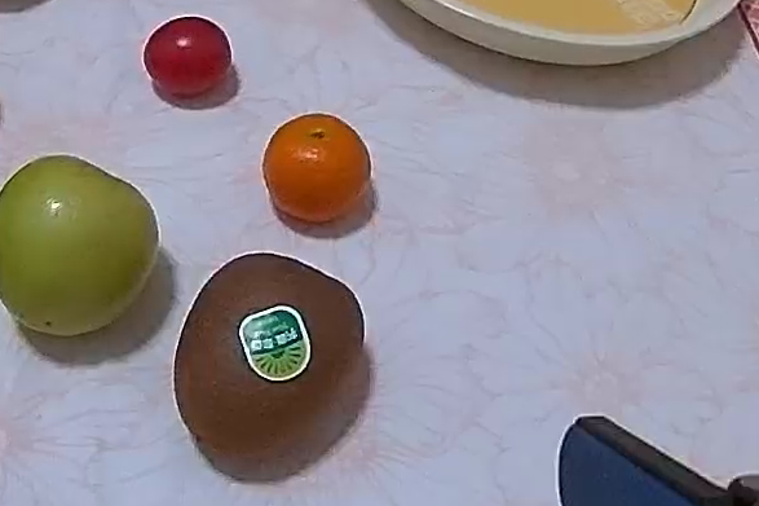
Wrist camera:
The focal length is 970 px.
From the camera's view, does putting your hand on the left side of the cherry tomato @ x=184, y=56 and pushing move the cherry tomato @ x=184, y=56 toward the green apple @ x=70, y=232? no
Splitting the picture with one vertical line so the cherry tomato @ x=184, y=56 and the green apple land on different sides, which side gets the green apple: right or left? left
